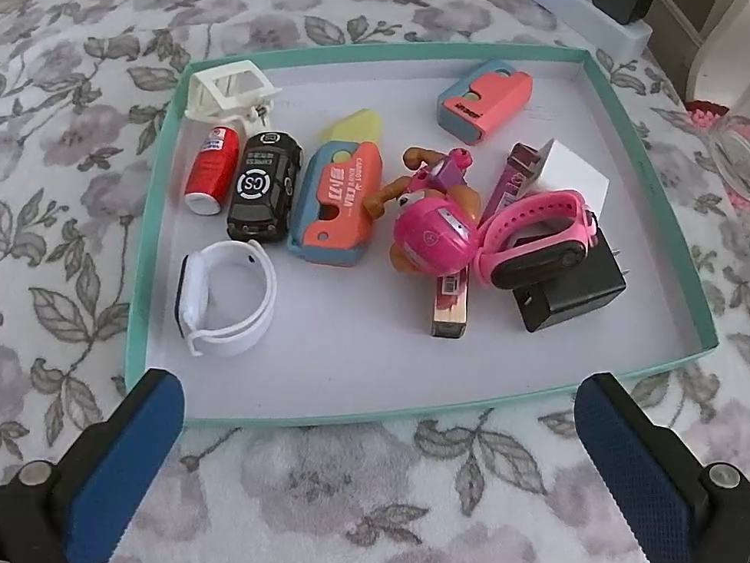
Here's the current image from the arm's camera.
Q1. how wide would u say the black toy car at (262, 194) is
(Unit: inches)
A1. 1.3 in

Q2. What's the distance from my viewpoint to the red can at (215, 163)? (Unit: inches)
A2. 10.1 in

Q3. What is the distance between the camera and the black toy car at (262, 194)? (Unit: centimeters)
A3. 23.7 cm

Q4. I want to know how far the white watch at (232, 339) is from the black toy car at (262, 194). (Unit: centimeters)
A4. 7.7 cm

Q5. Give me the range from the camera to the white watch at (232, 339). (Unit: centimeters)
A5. 20.1 cm

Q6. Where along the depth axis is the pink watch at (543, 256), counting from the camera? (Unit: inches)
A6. 7.8 in

